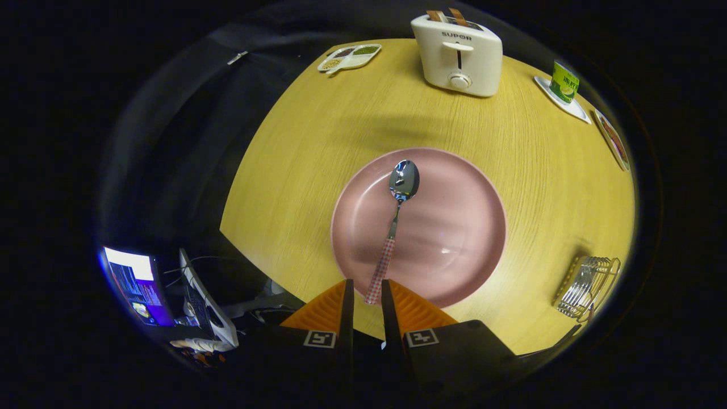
[request] Estimate the distance between the camera and the surface at 422,170. Tell me briefly.
[reply] Roughly 22.8 cm from the viewpoint.
[request] The surface at 335,245 and the surface at 307,224: which is further from the camera? Tell me briefly.
[reply] It would be the surface at 307,224.
[request] Which would the camera see as farther away: the surface at 271,304 or the surface at 414,267? Tell me briefly.
[reply] The surface at 271,304, it's more distant.
